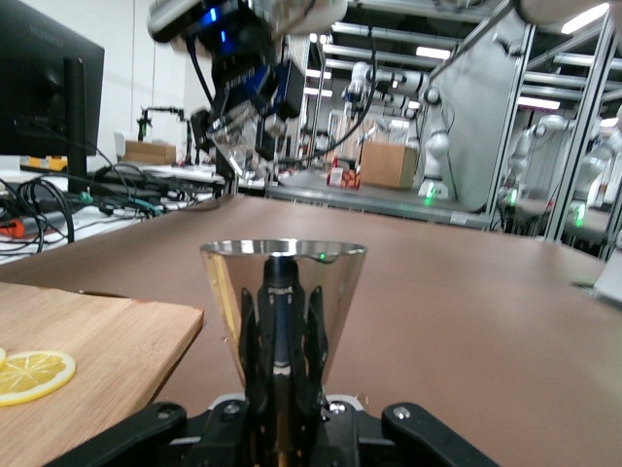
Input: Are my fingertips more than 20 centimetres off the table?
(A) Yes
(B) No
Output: (B)
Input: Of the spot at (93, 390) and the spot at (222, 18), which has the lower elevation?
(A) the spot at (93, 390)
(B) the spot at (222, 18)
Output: (A)
